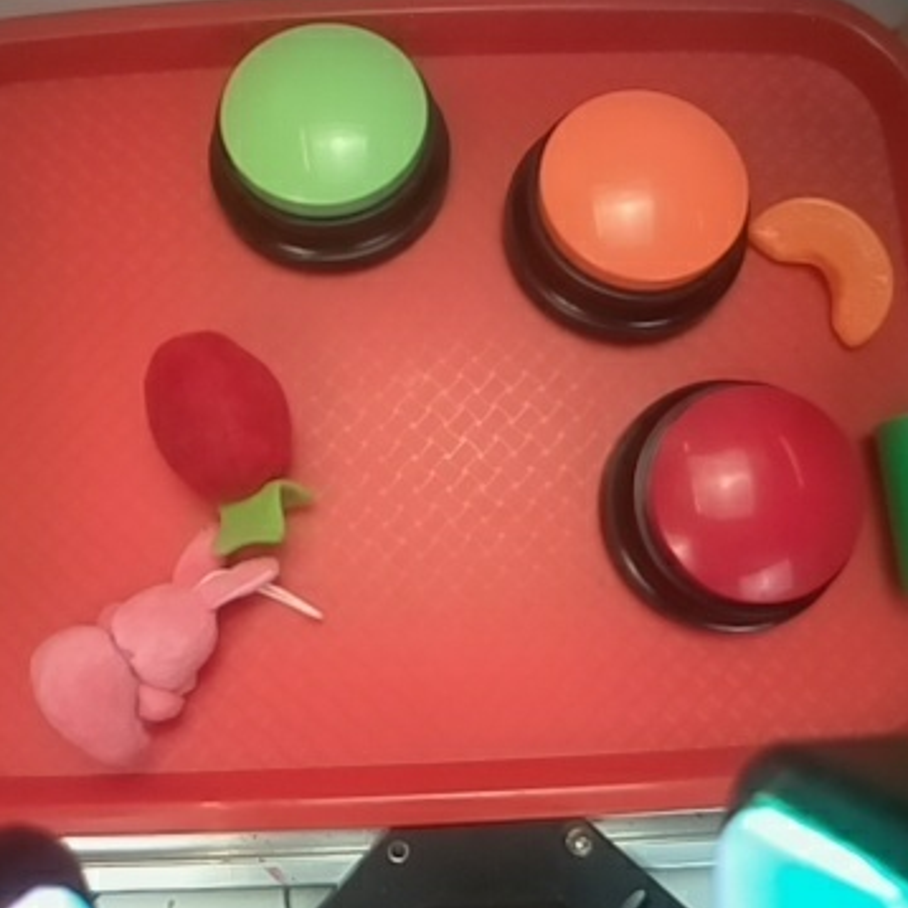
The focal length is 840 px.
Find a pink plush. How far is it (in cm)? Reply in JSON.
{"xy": [105, 678], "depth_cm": 26.7}
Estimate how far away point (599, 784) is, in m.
0.283
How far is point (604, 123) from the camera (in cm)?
27.8
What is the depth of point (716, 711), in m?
0.294
